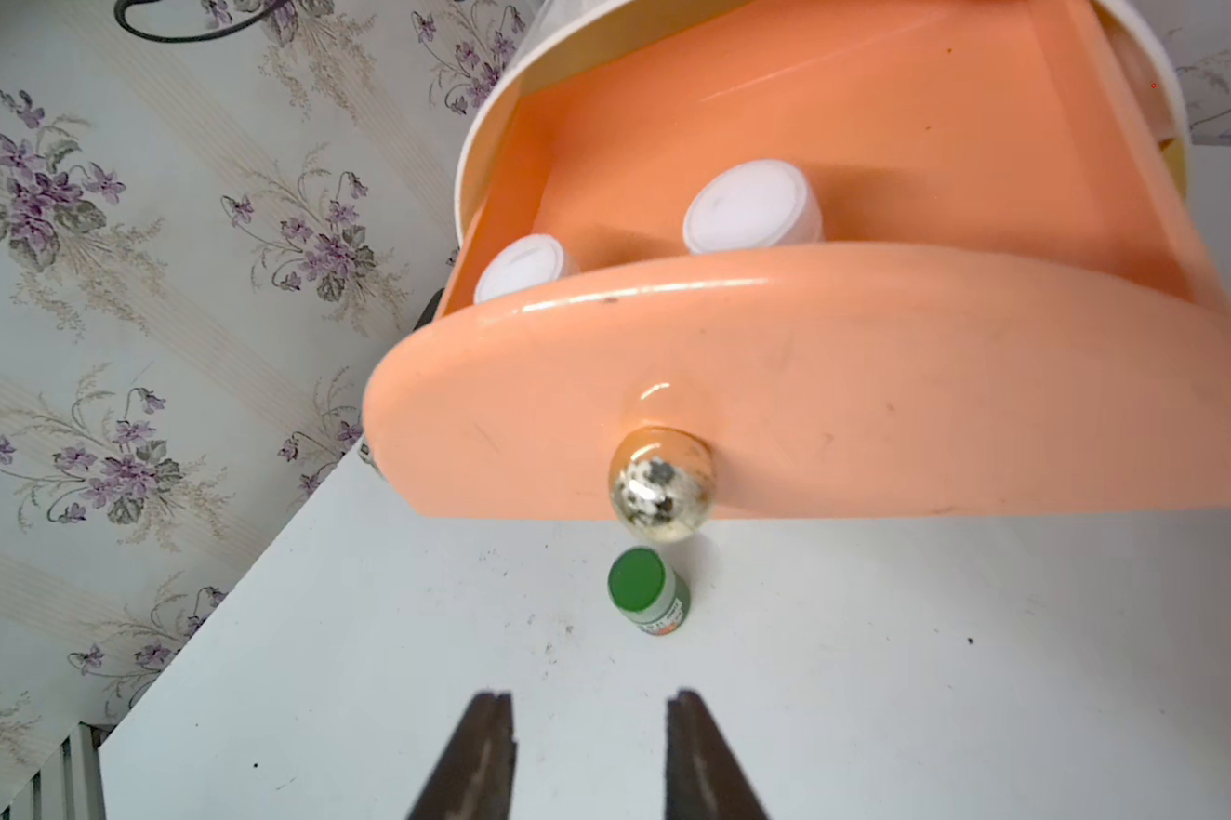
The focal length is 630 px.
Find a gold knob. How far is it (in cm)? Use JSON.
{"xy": [662, 469], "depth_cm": 12.5}
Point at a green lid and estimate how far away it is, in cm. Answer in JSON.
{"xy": [637, 574], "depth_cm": 31.5}
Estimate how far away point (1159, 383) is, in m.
0.095
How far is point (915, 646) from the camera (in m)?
0.270
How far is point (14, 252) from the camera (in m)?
0.423
